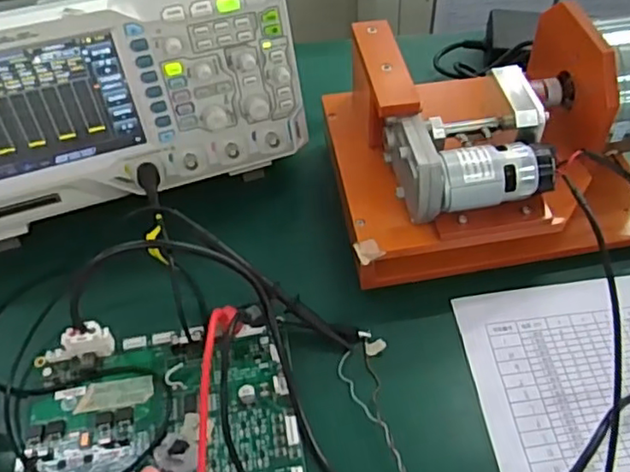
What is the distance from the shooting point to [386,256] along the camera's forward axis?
446 mm

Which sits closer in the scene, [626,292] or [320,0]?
[626,292]

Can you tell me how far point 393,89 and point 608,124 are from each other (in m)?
0.17

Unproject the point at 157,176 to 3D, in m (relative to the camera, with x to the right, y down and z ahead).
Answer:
(-0.122, -0.047, 0.490)

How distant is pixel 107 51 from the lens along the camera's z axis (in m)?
0.45

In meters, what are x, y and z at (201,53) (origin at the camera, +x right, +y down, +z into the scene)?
(-0.084, -0.137, 0.461)

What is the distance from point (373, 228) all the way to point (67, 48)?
0.25 m

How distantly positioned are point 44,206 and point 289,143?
0.651 feet

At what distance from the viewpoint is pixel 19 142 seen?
1.515 ft

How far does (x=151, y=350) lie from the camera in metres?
0.46

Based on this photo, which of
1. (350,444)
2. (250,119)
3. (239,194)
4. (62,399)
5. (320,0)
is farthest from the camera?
(320,0)

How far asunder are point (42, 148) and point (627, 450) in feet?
1.51

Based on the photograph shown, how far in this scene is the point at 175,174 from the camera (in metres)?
0.51

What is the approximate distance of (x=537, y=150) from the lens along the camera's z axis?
1.404ft

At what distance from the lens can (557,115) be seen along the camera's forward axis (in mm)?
510

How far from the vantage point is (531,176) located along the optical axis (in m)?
0.42

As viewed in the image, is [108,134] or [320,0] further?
[320,0]

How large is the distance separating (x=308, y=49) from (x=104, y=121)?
0.999 feet

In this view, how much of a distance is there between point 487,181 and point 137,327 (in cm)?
27.5

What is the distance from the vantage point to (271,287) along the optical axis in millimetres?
447

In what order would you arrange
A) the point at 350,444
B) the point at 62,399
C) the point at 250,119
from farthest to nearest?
the point at 250,119
the point at 62,399
the point at 350,444

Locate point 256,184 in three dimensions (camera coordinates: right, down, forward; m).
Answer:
(-0.053, -0.048, 0.569)

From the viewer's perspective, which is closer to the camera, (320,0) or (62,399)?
(62,399)
